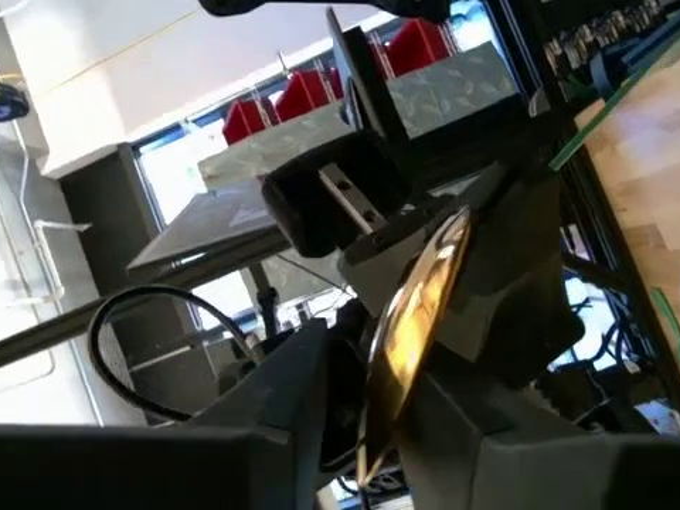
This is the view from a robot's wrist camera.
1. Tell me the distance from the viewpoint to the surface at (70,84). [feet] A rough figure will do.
11 ft.
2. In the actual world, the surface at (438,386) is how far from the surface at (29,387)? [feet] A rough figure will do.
11 ft.
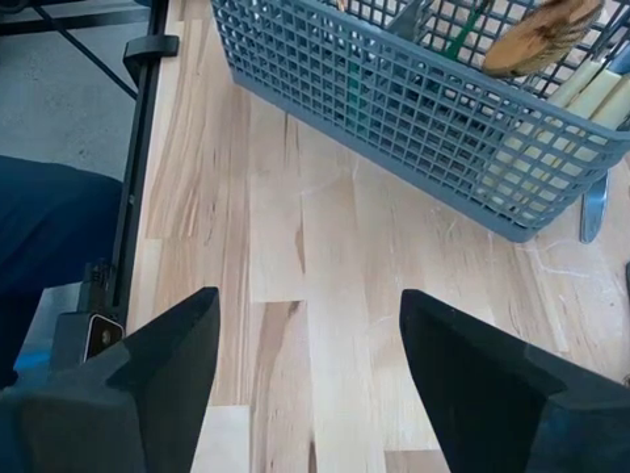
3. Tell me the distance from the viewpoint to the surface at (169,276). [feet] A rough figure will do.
1 ft.
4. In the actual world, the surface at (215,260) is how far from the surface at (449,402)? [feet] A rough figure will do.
1 ft.
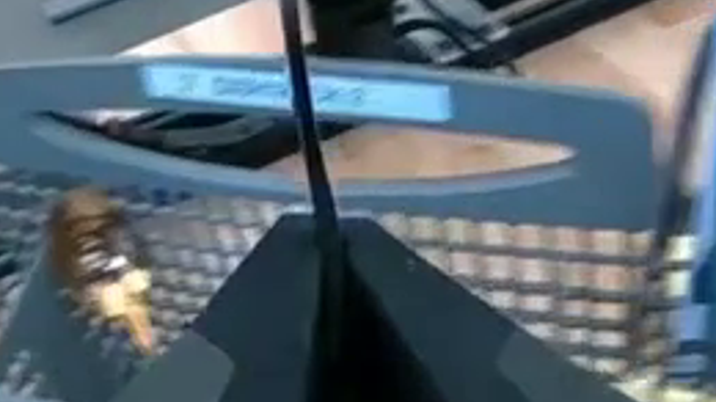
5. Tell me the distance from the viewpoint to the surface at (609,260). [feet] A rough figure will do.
1 ft.
